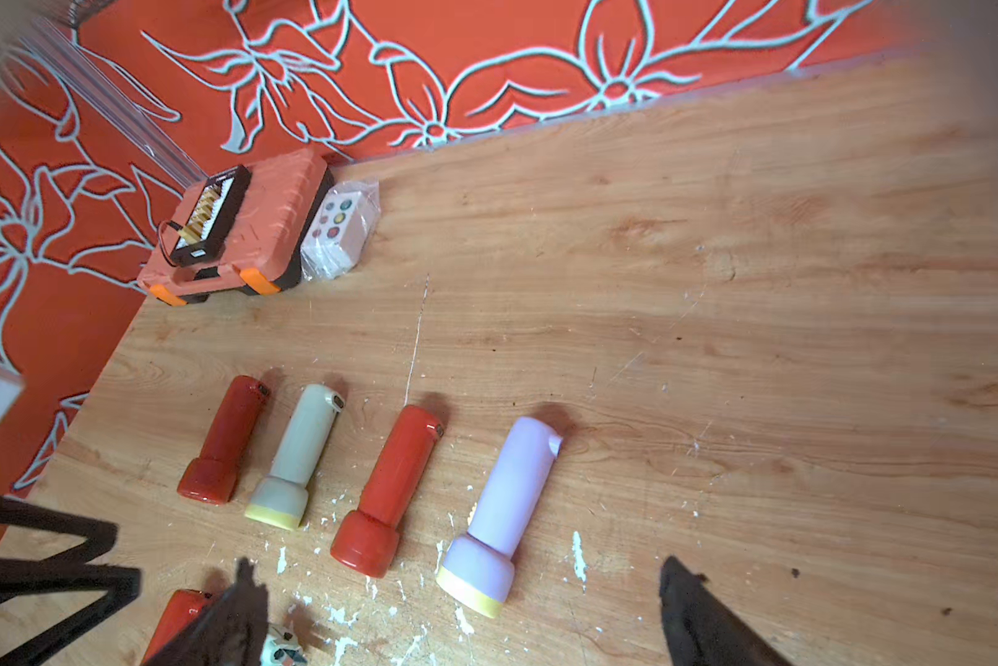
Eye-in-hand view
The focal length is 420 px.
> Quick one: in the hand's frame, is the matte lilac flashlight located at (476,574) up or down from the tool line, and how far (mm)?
Down 140 millimetres
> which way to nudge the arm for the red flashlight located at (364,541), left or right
Left
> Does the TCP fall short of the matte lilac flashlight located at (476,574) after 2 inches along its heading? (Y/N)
Y
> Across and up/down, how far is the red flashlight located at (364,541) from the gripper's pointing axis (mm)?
Left 72 millimetres and down 157 millimetres
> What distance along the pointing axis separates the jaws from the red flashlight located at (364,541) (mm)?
152 millimetres
